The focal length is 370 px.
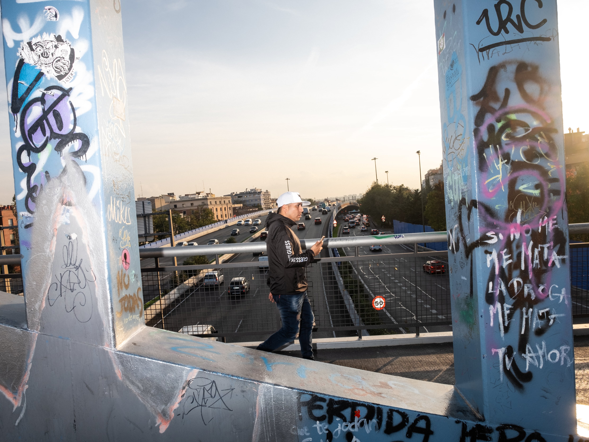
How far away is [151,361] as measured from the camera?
2369 millimetres

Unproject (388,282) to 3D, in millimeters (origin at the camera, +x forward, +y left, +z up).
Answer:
(4670, -1171, -769)

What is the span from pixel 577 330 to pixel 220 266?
4.19m

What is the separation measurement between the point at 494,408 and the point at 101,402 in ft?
8.35

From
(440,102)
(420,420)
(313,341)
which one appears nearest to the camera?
(420,420)

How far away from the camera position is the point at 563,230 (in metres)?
2.44

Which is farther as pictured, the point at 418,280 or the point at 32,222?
the point at 418,280

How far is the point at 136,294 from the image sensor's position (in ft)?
9.33

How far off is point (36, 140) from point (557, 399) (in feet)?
12.7

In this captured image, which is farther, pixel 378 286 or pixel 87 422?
pixel 378 286

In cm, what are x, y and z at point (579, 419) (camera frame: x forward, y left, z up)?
(252, -189, -132)

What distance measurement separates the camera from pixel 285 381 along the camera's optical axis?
2434mm

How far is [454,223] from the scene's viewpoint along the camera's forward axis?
2721 millimetres

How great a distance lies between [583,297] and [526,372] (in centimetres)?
300

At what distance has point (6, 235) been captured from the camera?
64435mm

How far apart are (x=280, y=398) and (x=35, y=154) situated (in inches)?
91.4

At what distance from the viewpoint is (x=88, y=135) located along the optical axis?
2456mm

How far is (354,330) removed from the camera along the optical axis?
5.61 m

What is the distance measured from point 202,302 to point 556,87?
13.0ft

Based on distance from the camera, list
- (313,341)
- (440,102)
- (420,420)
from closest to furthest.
(420,420) < (440,102) < (313,341)

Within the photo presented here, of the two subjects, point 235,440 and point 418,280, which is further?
point 418,280

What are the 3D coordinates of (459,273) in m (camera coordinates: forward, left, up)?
(2.67, -1.17, -0.38)

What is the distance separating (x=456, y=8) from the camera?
246 cm
